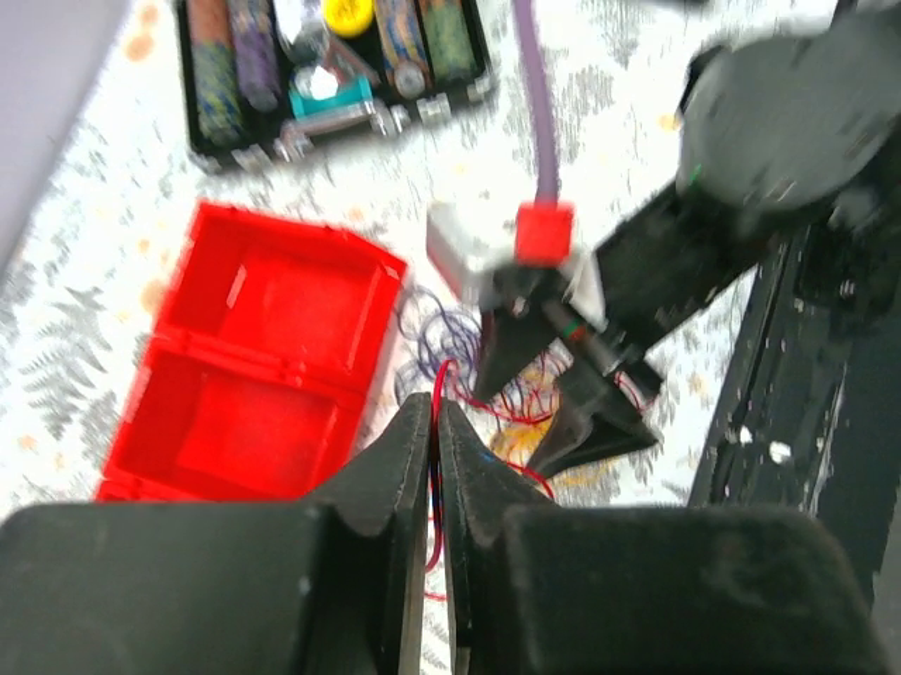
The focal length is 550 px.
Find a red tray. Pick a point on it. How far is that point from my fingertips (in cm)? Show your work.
Where the fingertips would meet: at (434, 409), depth ≈ 14.9 cm
Red tray: at (245, 408), depth ≈ 50.6 cm
Forward = object depth - fingertip depth = 50.6 - 14.9 = 35.7 cm
Right of the fingertips ≈ -17.7 cm
Down from the fingertips ≈ 4.3 cm
Distance = √(forward² + right² + down²) = √(35.7² + (-17.7)² + 4.3²) = 40.1 cm
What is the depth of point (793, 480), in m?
0.431
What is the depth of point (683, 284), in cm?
24.7
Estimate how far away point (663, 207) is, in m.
0.251
